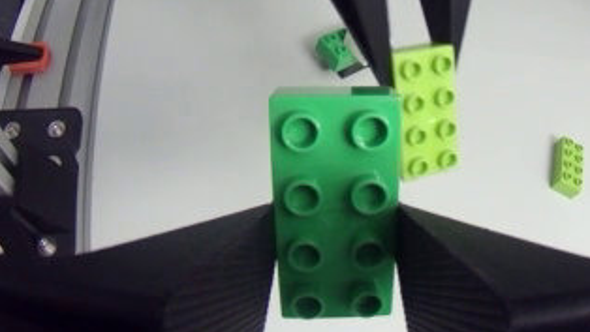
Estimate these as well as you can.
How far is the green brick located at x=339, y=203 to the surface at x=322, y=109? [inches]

They're about 0.9 inches apart.

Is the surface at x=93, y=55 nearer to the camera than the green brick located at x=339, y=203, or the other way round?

The green brick located at x=339, y=203 is closer to the camera.

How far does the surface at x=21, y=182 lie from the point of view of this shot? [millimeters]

I'd estimate 214 millimeters.

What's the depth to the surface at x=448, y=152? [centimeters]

Maybe 19.6 centimeters.

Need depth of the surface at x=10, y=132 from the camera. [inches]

About 10.8 inches from the camera.

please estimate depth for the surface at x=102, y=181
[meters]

I'd estimate 0.323 meters.

